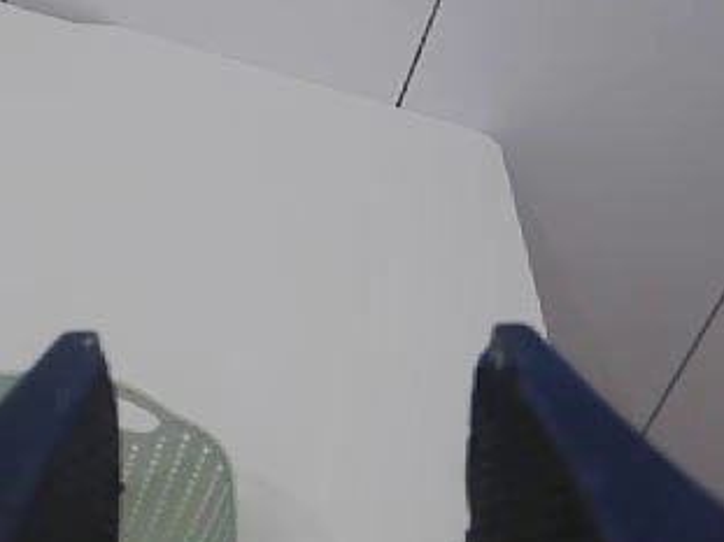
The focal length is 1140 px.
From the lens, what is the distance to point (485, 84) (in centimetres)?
108.5

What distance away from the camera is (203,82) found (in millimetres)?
1045

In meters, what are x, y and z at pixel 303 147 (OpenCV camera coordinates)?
(-0.051, -0.108, 1.003)

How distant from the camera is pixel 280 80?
109.6 cm

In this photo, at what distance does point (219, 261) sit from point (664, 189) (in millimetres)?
512

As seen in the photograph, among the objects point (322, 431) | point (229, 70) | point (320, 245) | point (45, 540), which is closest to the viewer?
point (45, 540)

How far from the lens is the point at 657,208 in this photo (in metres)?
1.153

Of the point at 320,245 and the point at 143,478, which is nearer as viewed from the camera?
the point at 143,478

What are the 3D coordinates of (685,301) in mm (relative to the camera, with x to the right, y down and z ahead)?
(333, 29, 1218)

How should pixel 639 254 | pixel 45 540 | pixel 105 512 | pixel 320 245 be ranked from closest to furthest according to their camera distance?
pixel 45 540 < pixel 105 512 < pixel 320 245 < pixel 639 254

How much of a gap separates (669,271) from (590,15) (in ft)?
0.986

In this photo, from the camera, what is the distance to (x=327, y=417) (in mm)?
735

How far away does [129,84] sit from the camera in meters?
0.998

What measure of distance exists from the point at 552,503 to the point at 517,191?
3.529 feet

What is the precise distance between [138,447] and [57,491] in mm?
487

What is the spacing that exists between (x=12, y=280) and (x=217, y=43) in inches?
16.22

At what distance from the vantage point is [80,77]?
0.979 m

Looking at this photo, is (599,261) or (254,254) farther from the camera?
(599,261)

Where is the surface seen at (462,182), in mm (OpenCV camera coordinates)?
(91, -80, 1042)

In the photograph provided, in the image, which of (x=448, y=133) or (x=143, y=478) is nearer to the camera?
(x=143, y=478)

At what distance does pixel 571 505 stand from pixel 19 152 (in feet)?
2.708

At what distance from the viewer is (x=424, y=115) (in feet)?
3.639

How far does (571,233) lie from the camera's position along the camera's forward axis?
46.39 inches
